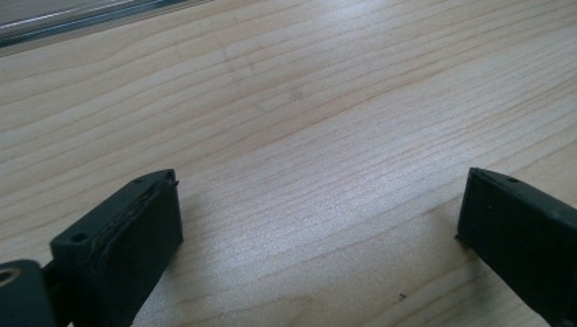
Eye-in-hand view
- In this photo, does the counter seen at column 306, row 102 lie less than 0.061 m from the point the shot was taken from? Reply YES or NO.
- NO
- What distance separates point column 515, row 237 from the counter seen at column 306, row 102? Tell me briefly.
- About 0.081 m apart.
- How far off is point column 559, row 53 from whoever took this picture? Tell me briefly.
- 0.130 m.
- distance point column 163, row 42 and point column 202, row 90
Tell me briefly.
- Best guess: 0.035 m.
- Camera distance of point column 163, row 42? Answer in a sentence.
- It's about 0.136 m away.
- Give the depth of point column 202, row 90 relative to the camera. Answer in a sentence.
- I'd say 0.124 m.
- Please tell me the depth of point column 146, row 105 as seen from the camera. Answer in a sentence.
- It's 0.121 m away.
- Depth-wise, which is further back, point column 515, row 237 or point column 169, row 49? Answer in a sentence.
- My answer is point column 169, row 49.
